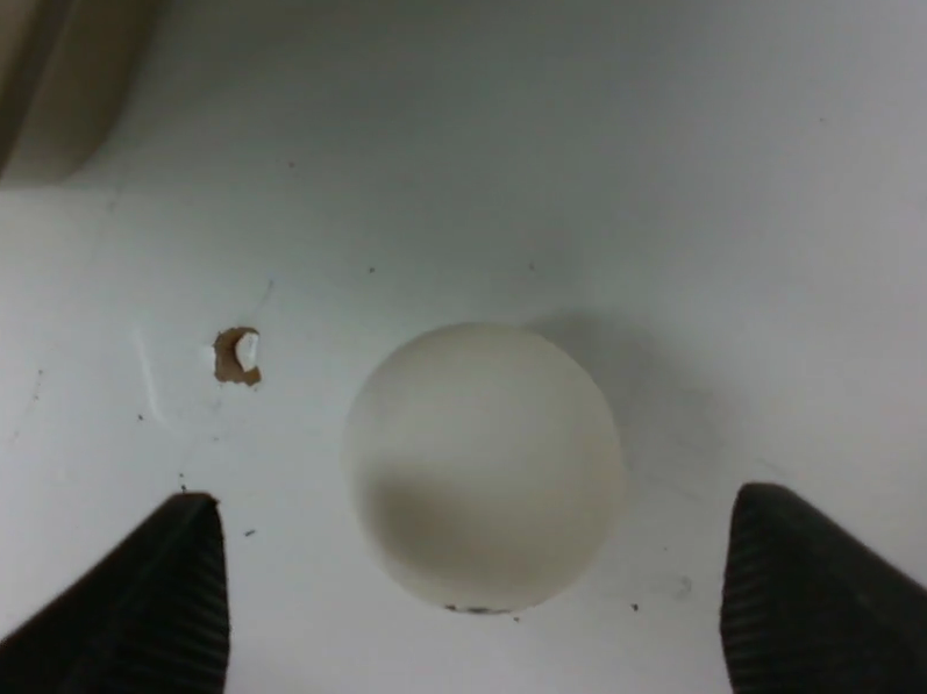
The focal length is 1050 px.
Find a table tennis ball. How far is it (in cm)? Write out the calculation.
Pixel: (485, 474)
Edge pixels: (439, 329), (531, 605)
Apparent span = √((531 − 439)² + (605 − 329)²) = 291 px
True span ≈ 4.1 cm
Distance from the camera = focal length × true span / apparent span = 1050 × 4.1 / 291 = 14.8 cm
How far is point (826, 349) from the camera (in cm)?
17.1
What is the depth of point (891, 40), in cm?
17.6
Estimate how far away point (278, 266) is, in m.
0.176
